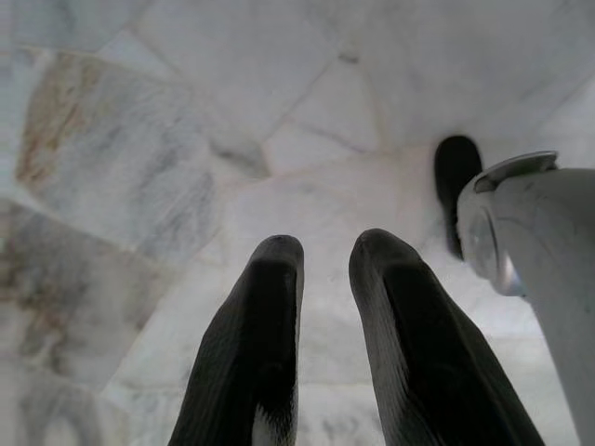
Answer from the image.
Which has the lower depth value, point (371, 340) or the floor at (139, 139)?
Answer:
point (371, 340)
What's the distance to point (203, 358) from the camera position? (Unit: centimeters) Number only.
Answer:
6.4
what depth is point (148, 289) at
(Unit: centimeters) Number only.
Answer:
70.1
Hey, which is nearer the camera, point (323, 150) or point (263, 246)?
Answer:
point (263, 246)
